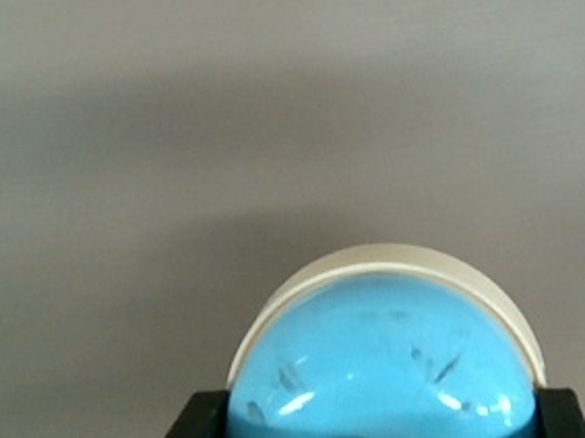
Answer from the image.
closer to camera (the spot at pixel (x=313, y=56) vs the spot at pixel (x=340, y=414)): the spot at pixel (x=340, y=414)
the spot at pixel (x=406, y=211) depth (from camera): 27 centimeters
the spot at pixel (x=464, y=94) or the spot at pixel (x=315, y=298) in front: the spot at pixel (x=315, y=298)
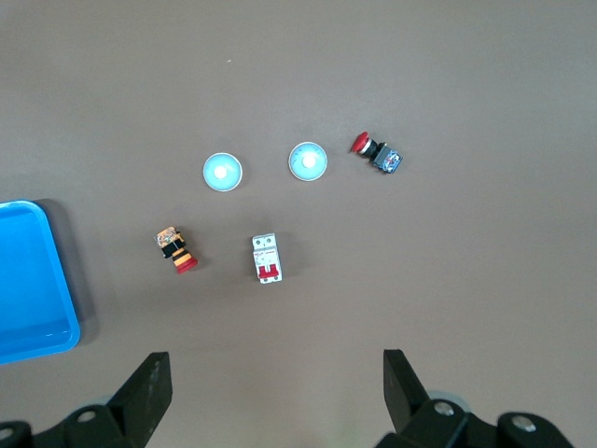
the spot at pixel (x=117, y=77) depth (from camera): 58 centimeters
